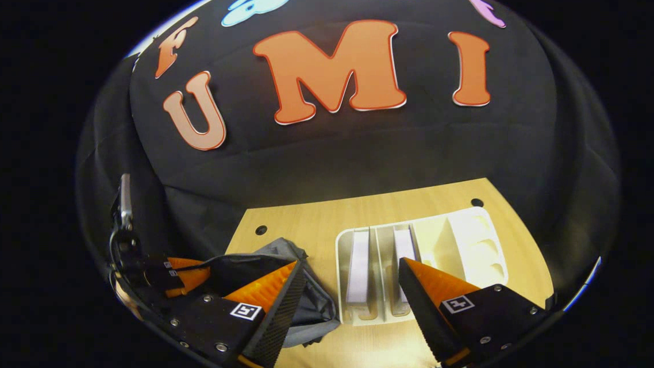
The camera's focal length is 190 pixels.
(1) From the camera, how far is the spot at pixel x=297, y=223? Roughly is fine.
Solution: 28 inches.
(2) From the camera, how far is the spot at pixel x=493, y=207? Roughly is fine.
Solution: 19 inches.
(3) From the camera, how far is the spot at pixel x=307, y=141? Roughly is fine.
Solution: 23 inches.
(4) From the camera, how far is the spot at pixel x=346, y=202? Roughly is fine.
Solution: 30 inches.
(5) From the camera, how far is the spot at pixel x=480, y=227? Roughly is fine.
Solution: 11 inches.
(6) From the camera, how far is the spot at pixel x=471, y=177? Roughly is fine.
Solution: 24 inches.
